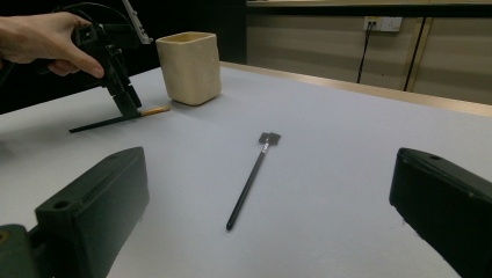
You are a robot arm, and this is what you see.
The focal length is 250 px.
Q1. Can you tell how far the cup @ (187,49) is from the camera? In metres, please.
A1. 0.390 m

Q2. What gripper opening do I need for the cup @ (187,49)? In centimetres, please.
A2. 9.9 cm

